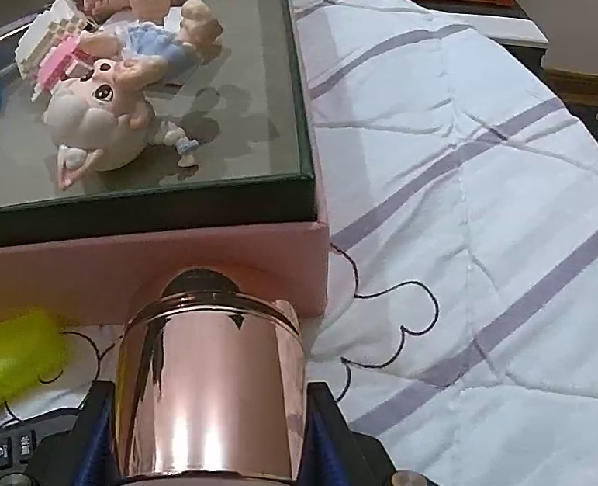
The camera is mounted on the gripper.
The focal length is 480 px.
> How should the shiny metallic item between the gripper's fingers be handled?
Hold it with a gentle, even grip so its polished surface doesn't get scratched or dented.
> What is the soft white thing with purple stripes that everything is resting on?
A quilted bedcover
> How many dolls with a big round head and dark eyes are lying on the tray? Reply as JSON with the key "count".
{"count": 1}
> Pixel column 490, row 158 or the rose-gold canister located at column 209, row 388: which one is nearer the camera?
the rose-gold canister located at column 209, row 388
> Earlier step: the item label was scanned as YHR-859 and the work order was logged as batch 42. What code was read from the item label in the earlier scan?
The item label was scanned as YHR-859.
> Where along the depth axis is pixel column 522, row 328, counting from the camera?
13.7 cm
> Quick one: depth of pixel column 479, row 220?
16.0 cm
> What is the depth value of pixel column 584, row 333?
13.5 cm
